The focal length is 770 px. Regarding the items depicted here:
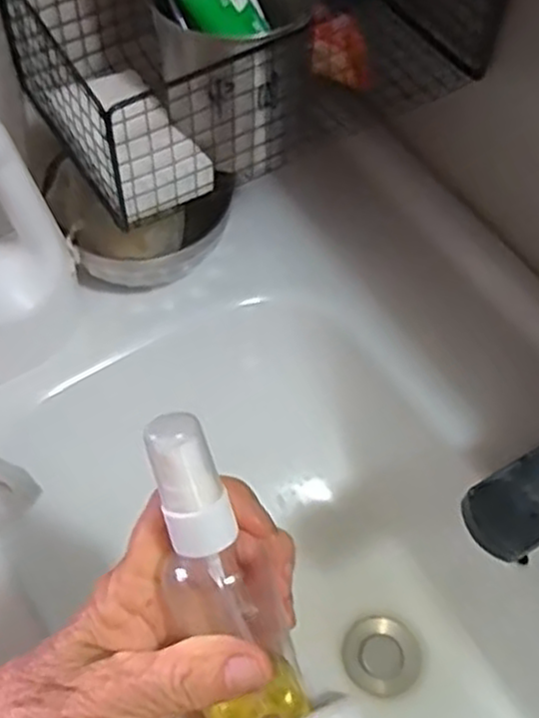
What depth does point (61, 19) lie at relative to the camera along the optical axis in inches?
20.39

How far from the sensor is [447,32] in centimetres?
51.2

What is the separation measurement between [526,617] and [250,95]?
1.305ft

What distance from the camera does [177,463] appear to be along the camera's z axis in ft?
0.784

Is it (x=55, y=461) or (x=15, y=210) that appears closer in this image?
(x=15, y=210)

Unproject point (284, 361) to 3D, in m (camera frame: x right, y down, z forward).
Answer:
(0.011, 0.005, 0.587)

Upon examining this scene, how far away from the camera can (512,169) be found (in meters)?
0.637

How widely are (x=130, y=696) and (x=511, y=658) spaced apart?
0.387 m

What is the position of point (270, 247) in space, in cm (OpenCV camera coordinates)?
(0.0, -7.8, 58.0)

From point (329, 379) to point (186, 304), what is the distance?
12.2 centimetres

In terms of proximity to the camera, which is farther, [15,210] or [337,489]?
[337,489]

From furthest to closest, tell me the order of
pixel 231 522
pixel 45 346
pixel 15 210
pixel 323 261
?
pixel 323 261, pixel 45 346, pixel 15 210, pixel 231 522

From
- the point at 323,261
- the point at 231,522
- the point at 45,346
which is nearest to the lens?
the point at 231,522

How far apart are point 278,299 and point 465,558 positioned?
23.9 cm

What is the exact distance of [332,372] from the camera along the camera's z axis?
1.937 ft

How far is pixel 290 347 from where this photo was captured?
1.923ft

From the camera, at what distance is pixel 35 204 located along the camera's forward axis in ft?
1.515

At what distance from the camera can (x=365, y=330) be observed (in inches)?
23.11

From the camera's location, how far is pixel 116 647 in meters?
0.253

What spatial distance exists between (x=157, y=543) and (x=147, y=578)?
0.041 ft

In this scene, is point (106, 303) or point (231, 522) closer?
point (231, 522)

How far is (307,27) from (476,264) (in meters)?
0.239

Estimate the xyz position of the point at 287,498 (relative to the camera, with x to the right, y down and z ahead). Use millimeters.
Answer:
(14, 111, 597)
